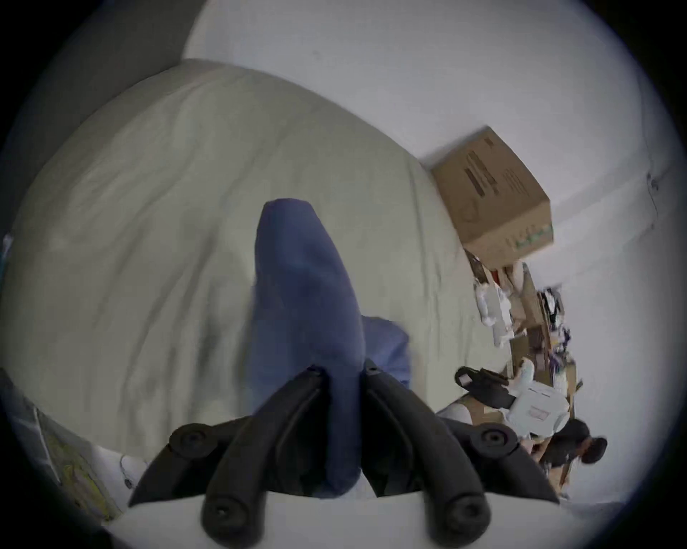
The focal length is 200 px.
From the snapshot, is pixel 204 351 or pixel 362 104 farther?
pixel 362 104

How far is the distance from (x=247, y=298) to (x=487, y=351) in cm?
86.0

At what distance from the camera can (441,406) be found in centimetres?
37.3

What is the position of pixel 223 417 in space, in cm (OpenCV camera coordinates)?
(-13.9, 16.4, 17.0)

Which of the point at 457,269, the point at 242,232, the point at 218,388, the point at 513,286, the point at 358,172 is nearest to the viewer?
the point at 218,388

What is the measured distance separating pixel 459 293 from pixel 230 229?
0.688 meters

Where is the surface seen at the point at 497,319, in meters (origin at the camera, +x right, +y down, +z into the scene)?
(0.709, 0.203, 0.753)

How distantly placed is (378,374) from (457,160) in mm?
1267

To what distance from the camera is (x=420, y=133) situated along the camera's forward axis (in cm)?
87.1

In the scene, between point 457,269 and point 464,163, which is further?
point 464,163

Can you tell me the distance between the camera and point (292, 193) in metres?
0.356

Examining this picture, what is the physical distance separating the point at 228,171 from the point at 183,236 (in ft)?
0.497

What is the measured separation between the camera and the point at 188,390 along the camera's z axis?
0.524 feet

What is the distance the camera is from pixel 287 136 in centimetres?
42.2

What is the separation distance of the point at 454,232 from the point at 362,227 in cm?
65.3

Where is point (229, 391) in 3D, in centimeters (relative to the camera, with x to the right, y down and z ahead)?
(-13.3, 13.5, 18.8)

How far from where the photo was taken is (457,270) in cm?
69.1

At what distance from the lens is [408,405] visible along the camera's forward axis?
6.2 centimetres

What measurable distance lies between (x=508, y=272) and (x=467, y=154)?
84.4 cm

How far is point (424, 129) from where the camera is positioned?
0.848m

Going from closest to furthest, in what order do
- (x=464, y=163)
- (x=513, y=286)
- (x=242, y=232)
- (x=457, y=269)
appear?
(x=242, y=232) < (x=457, y=269) < (x=464, y=163) < (x=513, y=286)

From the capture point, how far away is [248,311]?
0.782 ft
